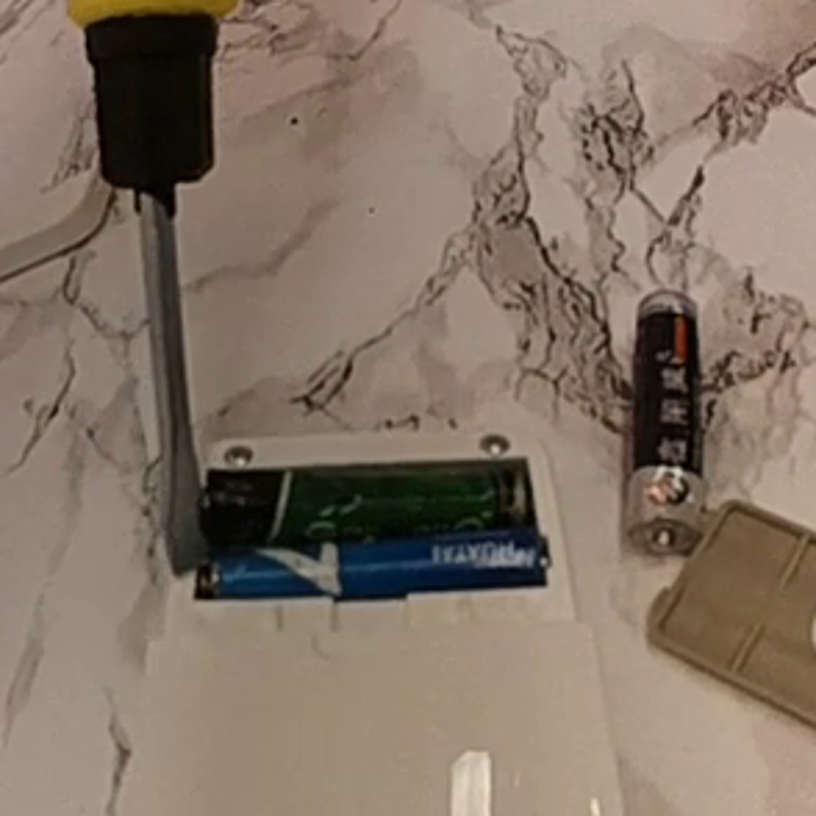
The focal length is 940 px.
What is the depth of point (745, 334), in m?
0.140
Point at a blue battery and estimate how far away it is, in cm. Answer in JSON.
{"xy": [456, 562], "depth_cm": 11.8}
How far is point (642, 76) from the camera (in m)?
0.181
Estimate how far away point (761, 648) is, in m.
0.114
